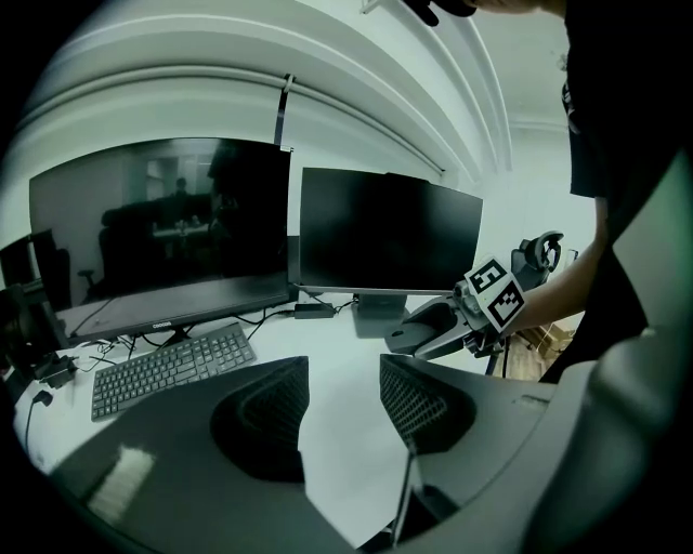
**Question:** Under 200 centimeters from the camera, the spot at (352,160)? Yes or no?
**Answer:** yes

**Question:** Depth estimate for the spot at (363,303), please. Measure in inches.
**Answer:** The range from the camera to the spot at (363,303) is 21.7 inches.

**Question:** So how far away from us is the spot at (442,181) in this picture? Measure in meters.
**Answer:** From where the picture was taken, the spot at (442,181) is about 1.554 meters away.

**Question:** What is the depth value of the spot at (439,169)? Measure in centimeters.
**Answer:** In this image, the depth of the spot at (439,169) is roughly 144.1 centimeters.

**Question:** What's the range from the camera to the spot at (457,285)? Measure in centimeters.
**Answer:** From the lens, the spot at (457,285) is about 24.2 centimeters away.

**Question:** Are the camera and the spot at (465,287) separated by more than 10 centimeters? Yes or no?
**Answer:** yes

